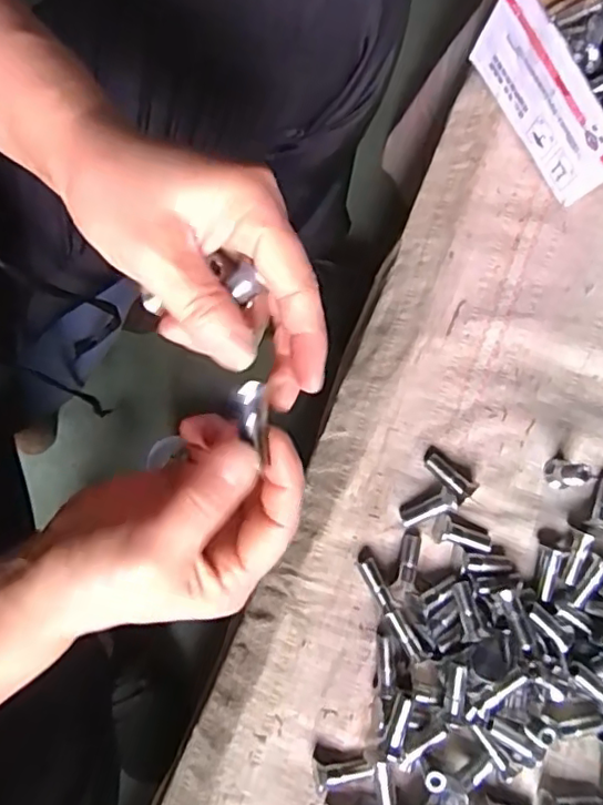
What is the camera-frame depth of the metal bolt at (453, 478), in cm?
41.1
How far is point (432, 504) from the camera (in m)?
0.40
